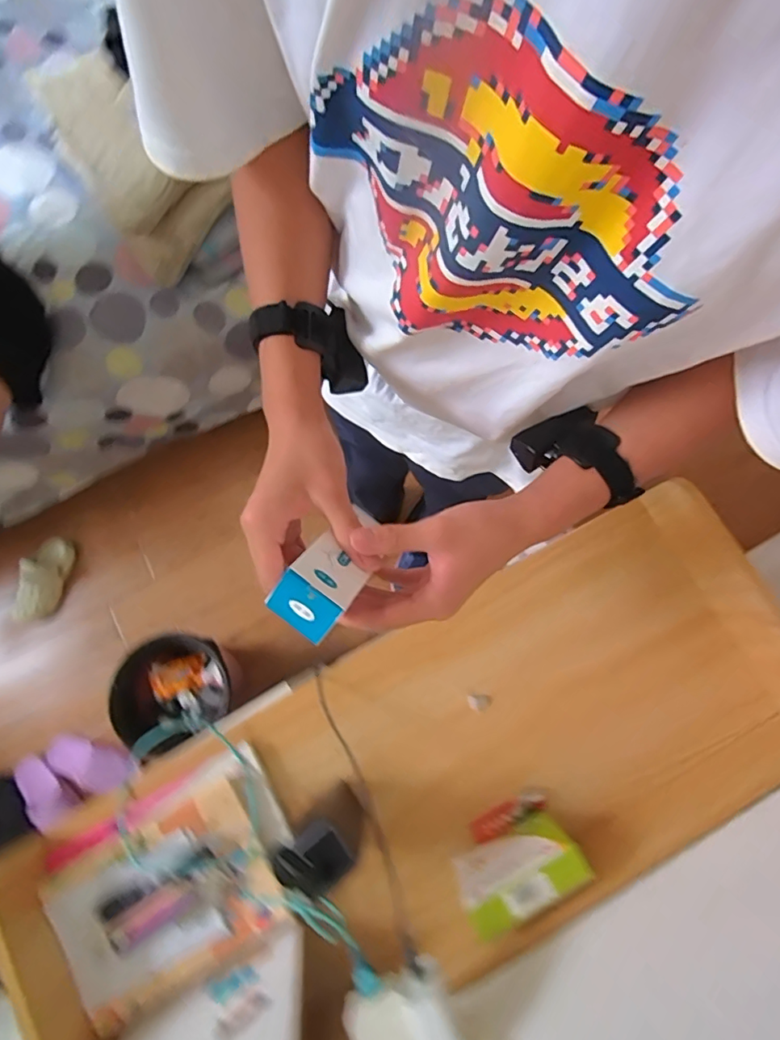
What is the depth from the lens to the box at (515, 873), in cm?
48.5
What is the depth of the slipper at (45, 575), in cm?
147.5
